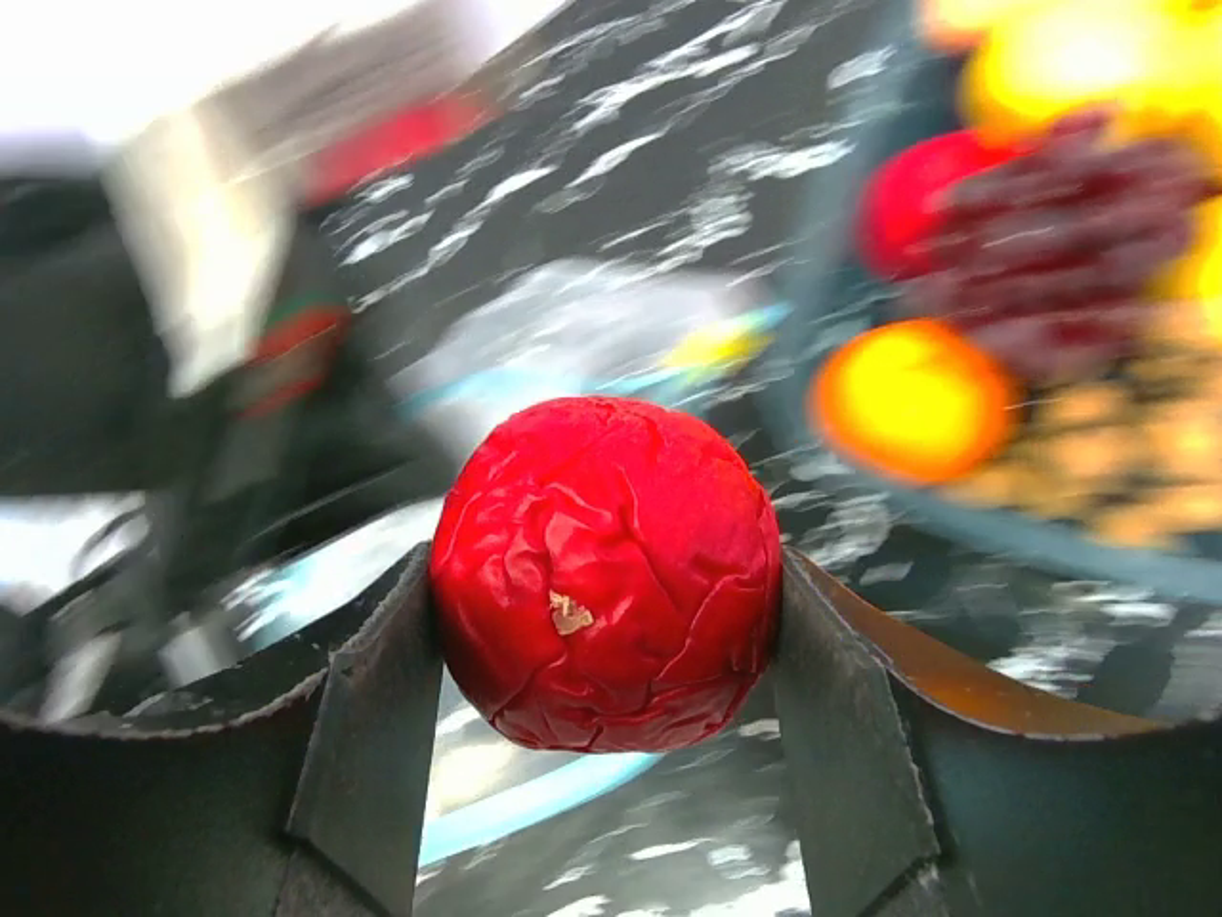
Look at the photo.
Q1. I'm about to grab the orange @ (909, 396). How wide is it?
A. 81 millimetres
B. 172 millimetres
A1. A

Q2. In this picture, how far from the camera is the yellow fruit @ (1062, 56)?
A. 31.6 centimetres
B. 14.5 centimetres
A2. A

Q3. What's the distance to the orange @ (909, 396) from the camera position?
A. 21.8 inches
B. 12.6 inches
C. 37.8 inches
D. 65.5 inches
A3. B

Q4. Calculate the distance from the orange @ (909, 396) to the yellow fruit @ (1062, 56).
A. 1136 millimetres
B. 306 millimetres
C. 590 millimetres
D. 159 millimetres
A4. D

